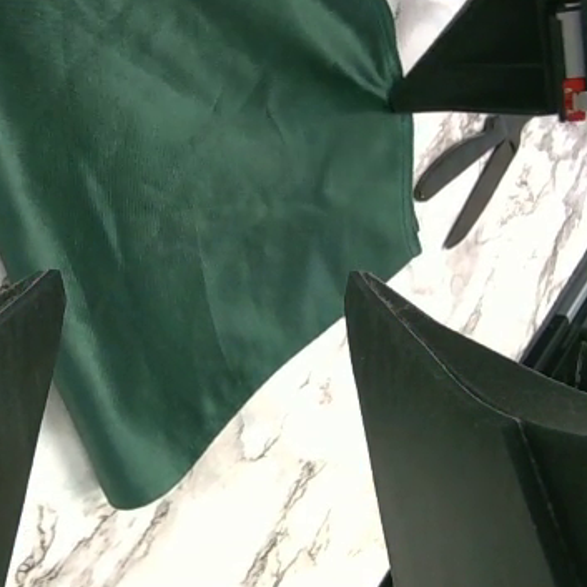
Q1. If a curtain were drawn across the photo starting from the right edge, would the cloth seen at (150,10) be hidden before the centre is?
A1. no

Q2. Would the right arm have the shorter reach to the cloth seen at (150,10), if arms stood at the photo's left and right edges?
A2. no

